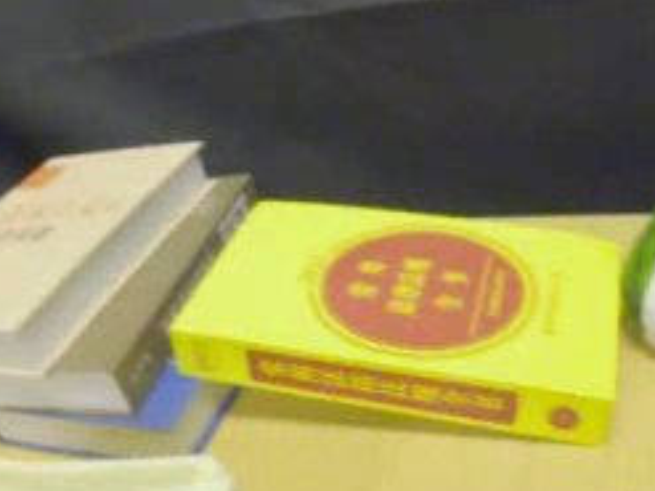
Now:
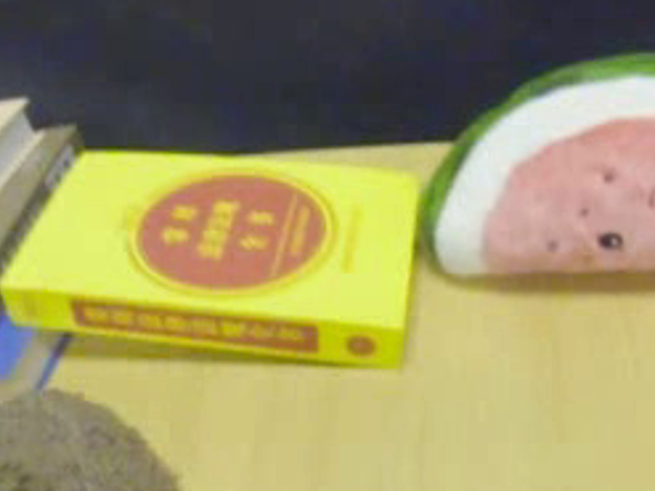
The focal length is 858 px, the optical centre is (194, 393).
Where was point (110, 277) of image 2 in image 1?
[291, 329]
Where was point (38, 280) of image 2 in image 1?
[211, 327]
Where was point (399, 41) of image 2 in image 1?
[588, 101]
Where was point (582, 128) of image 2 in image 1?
out of view
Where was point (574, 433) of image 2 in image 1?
out of view
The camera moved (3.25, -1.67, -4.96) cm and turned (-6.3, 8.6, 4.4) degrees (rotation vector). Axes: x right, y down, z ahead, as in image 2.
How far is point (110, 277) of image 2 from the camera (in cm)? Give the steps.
Match in image 1: (291, 329)
Lens distortion: too large to triangulate
Estimated depth ≈ 54.2 cm
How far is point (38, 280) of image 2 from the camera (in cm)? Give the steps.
Match in image 1: (211, 327)
Lens distortion: too large to triangulate
Estimated depth ≈ 54.5 cm
